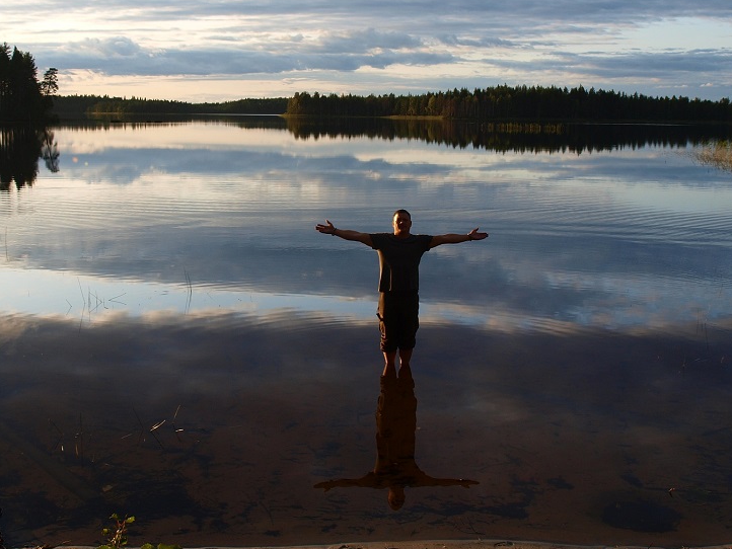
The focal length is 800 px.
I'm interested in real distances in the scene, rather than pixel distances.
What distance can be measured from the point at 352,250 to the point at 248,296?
19.3 ft

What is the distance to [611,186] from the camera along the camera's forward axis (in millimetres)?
41094

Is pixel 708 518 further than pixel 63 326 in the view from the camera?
No

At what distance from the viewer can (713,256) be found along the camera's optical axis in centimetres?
2264

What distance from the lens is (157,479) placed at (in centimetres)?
898

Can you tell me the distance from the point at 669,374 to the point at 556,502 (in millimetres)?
5019

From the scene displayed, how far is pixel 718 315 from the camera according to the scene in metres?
16.2

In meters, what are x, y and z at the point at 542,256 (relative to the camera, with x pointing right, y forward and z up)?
(4.95, 22.18, 0.50)

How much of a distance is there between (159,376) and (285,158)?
4708 cm

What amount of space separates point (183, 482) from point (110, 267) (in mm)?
12200

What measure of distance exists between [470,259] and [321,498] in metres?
13.8

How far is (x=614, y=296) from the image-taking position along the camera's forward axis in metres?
17.7

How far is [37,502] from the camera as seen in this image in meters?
8.45

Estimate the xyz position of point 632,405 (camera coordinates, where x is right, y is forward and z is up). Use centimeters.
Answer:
(376, 1129, -185)

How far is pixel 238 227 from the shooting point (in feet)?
86.0

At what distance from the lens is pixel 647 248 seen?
78.1 feet

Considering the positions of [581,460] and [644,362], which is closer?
[581,460]

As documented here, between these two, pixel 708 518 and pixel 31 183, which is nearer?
pixel 708 518

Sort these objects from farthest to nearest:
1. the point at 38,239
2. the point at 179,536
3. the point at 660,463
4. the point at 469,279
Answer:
the point at 38,239
the point at 469,279
the point at 660,463
the point at 179,536

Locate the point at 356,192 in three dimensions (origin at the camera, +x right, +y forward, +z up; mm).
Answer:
(-434, 36587, 3775)

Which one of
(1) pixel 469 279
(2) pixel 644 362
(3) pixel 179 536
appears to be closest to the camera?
(3) pixel 179 536

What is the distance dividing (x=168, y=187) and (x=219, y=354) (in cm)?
2626

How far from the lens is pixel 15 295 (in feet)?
56.1
